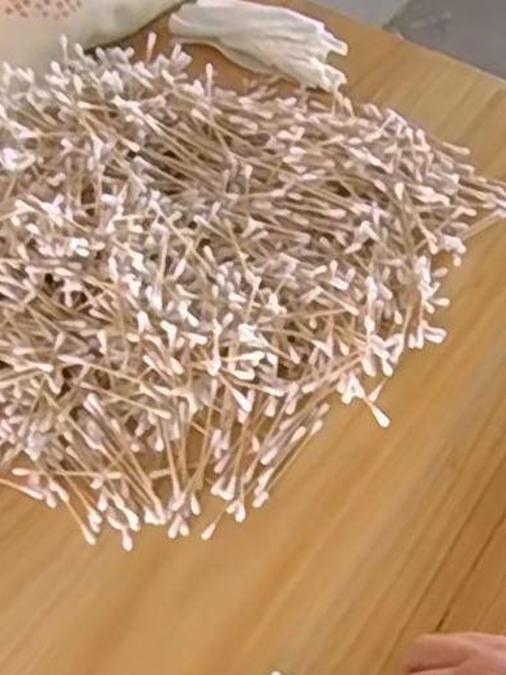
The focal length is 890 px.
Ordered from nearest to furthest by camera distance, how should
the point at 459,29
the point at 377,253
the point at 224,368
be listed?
the point at 224,368, the point at 377,253, the point at 459,29

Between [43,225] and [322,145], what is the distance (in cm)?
22.5

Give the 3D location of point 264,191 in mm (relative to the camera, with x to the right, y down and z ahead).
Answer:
(9, -113, 682)

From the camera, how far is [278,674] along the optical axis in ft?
1.63

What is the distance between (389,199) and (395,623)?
1.036ft

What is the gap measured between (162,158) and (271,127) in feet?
0.31

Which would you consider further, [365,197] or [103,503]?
[365,197]

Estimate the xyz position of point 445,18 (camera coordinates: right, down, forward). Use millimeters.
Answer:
(336, -557, 1544)

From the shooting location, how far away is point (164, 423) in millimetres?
572

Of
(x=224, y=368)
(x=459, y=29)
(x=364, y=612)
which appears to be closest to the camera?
(x=364, y=612)

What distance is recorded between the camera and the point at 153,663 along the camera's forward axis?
508 mm

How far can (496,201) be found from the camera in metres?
0.69

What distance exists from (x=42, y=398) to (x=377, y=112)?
36.9 centimetres

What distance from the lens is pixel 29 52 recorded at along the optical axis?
2.394 feet

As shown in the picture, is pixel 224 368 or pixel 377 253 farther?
pixel 377 253

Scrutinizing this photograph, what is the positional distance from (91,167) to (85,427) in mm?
198

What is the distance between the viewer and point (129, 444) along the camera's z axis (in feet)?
1.87

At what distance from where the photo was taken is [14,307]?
23.85 inches

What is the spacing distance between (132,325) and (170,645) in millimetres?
206

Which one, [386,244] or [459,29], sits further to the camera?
[459,29]

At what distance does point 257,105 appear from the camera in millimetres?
716

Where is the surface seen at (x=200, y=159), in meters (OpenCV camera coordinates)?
(-0.042, -0.141, 0.701)

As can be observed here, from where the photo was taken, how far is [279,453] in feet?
1.89
